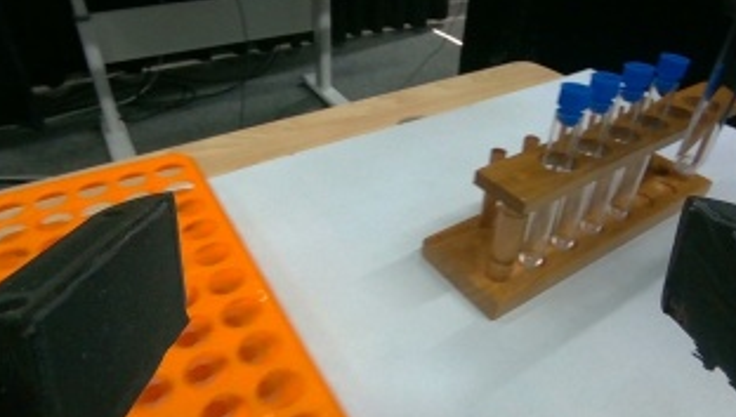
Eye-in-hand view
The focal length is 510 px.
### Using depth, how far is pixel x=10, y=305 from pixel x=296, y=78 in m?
2.10 meters

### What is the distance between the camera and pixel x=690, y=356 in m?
0.28 meters

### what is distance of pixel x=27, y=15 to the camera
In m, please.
1.75 meters

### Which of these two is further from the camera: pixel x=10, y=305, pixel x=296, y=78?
Pixel x=296, y=78

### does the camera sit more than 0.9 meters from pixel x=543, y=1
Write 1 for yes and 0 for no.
1

